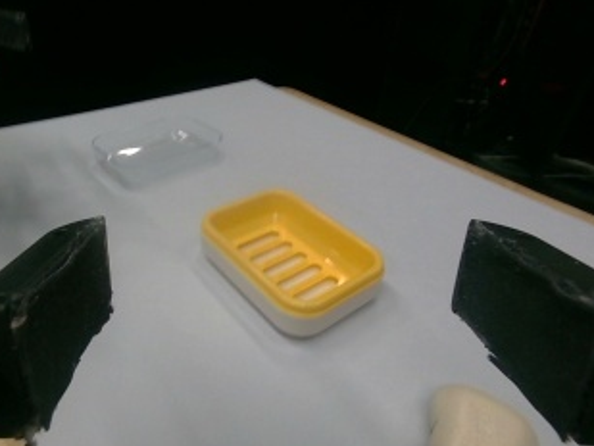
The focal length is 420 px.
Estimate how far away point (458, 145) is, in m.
2.07
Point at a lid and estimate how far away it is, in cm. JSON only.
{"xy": [156, 148], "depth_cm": 51.5}
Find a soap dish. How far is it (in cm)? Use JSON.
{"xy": [293, 258], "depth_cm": 34.0}
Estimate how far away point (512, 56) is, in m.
1.86
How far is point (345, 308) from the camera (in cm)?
28.1
